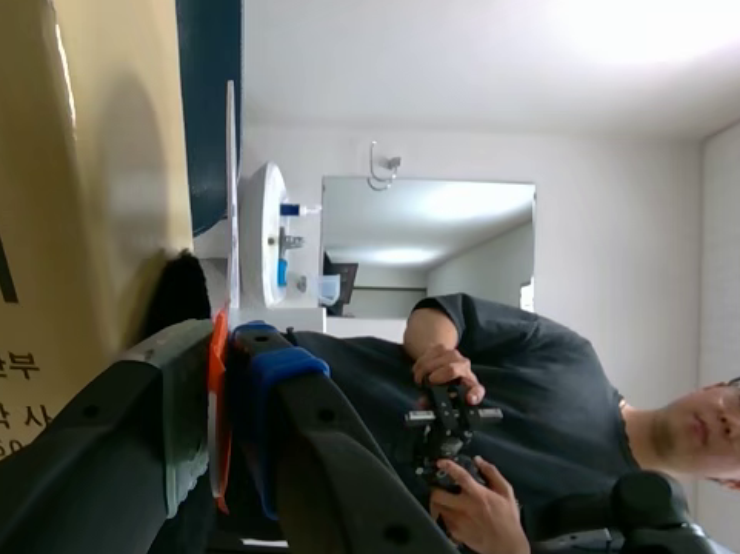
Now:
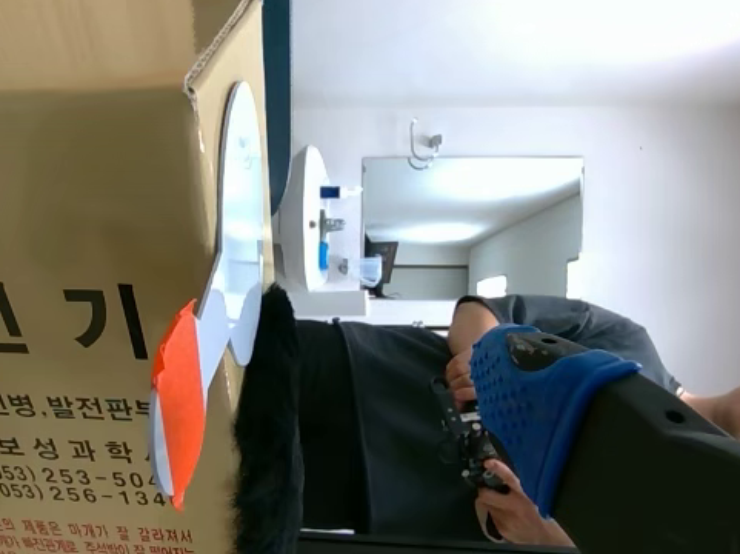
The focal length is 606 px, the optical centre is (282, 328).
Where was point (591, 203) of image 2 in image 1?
[543, 229]
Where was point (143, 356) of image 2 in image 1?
[13, 299]
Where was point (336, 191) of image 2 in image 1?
[295, 209]
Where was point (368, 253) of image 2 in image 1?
[327, 271]
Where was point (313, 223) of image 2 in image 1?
[271, 240]
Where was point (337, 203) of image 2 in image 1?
[297, 221]
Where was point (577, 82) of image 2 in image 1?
[530, 111]
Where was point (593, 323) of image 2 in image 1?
[540, 334]
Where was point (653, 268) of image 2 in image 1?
[600, 292]
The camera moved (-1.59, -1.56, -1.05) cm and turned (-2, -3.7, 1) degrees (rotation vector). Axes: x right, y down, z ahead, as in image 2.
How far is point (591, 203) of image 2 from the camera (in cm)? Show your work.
Match in image 1: (543, 229)
Lens distortion: small
Without the rotation = (543, 229) rotated by (2, 3.7, -1) degrees = (591, 199)
Parallax in y = 199 - 203 = -4 px, too small to triangulate
Depth ~ 245.9 cm
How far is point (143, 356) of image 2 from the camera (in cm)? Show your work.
Match in image 1: (13, 299)
Lens distortion: small
Without the rotation = (13, 299) rotated by (2, 3.7, -1) degrees = (57, 283)
Parallax in x = 57 - 143 = -86 px
Pixels from centre = 57 - 282 = -225 px
Depth = (focal length * move right - pixels from centre * move ahead) / parallax = (606 * (-1.59) - (-225) * (-1.05)) / (-86) = (-963.54 - 236.25) / (-86) = -1199.79 / (-86) = 14.0 cm
